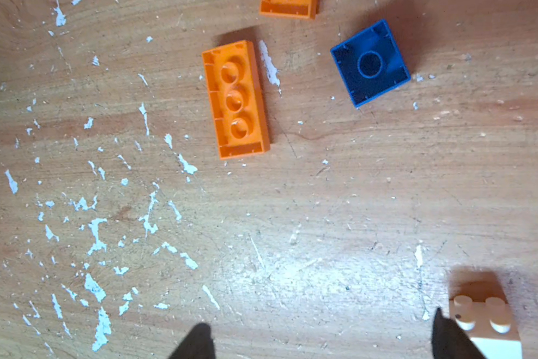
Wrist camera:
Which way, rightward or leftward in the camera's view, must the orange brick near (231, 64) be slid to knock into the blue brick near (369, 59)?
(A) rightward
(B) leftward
A
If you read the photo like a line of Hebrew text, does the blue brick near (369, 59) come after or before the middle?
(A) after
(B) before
B
